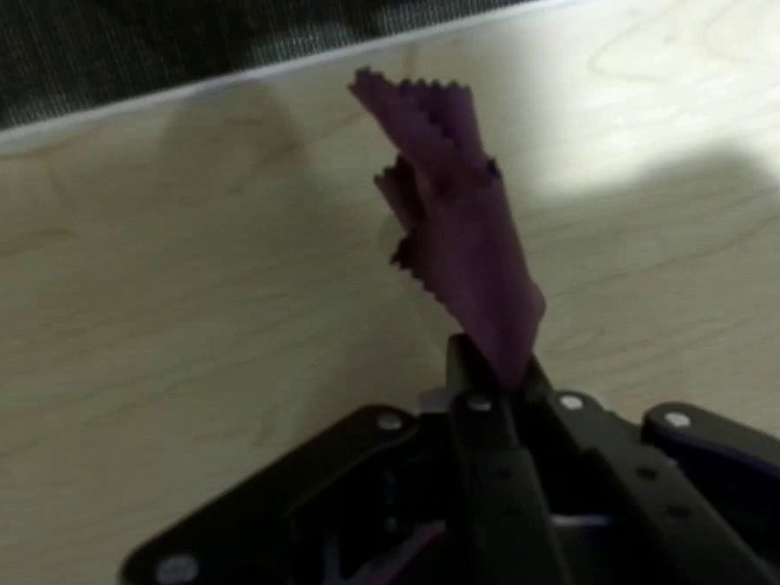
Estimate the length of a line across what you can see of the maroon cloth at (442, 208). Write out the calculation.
Actual size ~ 7.2 cm
Endpoints: (399, 82), (506, 390)
Size in the image = sqrt((506 - 399)**2 + (390 - 82)**2) = 326 px
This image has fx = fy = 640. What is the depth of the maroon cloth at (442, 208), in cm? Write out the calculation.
Distance from the camera = focal length * actual size / size in the image = 640 * 7.2 / 326 = 14.1 cm
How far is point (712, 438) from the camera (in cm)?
11.5
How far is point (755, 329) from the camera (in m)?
0.21
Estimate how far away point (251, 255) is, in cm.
17.9
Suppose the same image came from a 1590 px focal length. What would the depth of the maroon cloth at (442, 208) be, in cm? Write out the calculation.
Distance from the camera = focal length * actual size / size in the image = 1590 * 7.2 / 326 = 35.1 cm
